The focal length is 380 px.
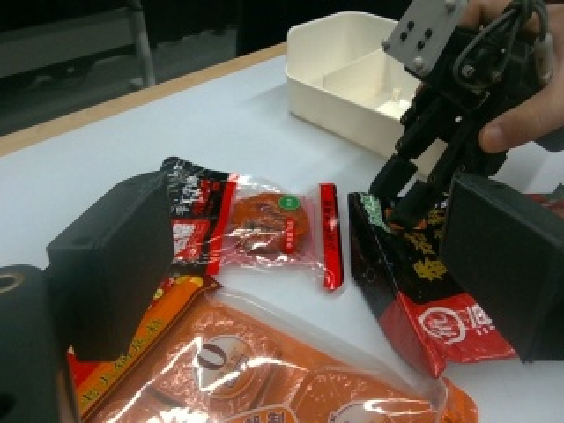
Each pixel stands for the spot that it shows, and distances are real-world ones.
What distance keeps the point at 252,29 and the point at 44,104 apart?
1.060m

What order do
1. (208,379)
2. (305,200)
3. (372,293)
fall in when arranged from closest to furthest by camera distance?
1. (208,379)
2. (372,293)
3. (305,200)

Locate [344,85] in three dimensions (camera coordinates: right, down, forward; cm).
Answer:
(7.2, -14.5, 44.0)

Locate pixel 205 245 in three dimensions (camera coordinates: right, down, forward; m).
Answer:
(-0.056, 0.025, 0.280)

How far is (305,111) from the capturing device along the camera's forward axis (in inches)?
17.14

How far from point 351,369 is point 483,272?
150 mm

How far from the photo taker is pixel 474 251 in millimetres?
92

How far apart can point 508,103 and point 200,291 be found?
0.728 feet

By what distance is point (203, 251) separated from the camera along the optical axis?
278 millimetres

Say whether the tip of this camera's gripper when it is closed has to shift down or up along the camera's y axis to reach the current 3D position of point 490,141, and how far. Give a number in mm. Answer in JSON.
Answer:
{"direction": "up", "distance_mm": 36}

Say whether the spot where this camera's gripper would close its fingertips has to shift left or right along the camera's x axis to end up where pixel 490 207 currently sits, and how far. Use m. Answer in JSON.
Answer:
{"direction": "right", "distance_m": 0.041}

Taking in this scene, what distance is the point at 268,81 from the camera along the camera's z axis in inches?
21.06

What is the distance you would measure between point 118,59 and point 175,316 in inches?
93.24

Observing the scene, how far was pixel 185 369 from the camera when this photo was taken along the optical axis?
20.6 cm

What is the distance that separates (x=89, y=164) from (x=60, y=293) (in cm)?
33.7

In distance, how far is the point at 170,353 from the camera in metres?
0.215

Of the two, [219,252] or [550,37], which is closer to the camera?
[550,37]

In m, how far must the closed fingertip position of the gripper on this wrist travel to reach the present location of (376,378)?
0.151

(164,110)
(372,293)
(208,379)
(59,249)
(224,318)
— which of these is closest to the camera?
(59,249)

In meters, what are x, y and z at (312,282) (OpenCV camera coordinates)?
(0.022, 0.051, 0.276)

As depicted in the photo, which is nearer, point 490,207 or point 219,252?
point 490,207

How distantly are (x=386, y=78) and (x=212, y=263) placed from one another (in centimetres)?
34.9

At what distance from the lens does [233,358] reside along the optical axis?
21.1 cm

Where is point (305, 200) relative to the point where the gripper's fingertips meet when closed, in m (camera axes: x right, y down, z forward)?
(0.014, -0.005, 0.215)

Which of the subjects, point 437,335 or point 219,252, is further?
point 219,252

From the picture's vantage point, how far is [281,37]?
1502 mm

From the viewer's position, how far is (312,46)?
0.453 metres
